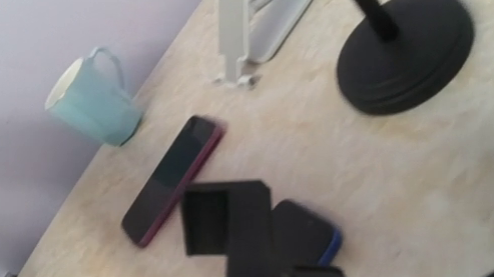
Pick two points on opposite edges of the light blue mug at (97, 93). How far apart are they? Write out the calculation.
Actual span: about 12.4 cm
Edges: (65, 71), (139, 121)
Apparent span = sqrt((139 - 65)^2 + (121 - 71)^2) = 89 px
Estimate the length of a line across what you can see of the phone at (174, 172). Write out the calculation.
Actual span: about 14.4 cm
Edges: (131, 238), (210, 120)
Apparent span = sqrt((210 - 131)^2 + (238 - 120)^2) = 142 px
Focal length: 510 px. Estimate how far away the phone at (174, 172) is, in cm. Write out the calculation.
Depth = focal length * actual span / apparent span = 510 * 14.4 / 142 = 51.7 cm
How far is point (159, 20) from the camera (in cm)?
79.5
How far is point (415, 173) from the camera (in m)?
0.303
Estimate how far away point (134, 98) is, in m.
0.755
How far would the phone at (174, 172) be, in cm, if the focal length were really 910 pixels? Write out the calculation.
Depth = focal length * actual span / apparent span = 910 * 14.4 / 142 = 92.3 cm
